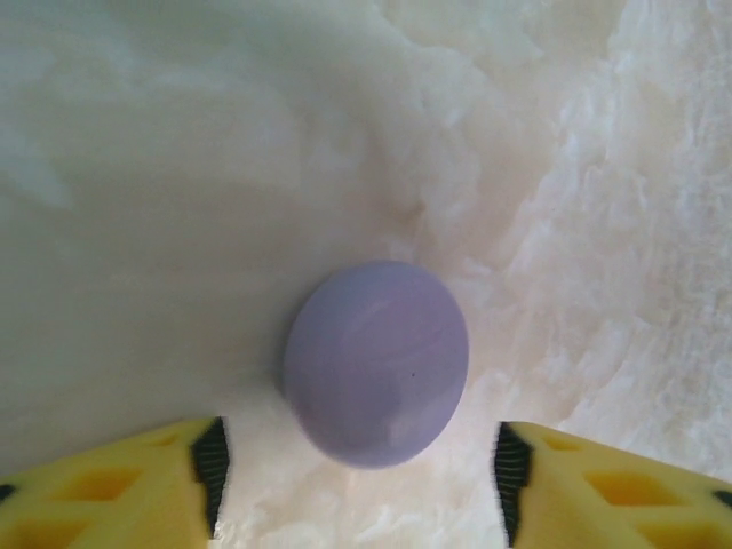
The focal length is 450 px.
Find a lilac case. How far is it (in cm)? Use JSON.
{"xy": [375, 359], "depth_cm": 9.6}
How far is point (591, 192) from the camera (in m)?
0.181
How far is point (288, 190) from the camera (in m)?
0.103
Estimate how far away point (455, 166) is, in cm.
13.4
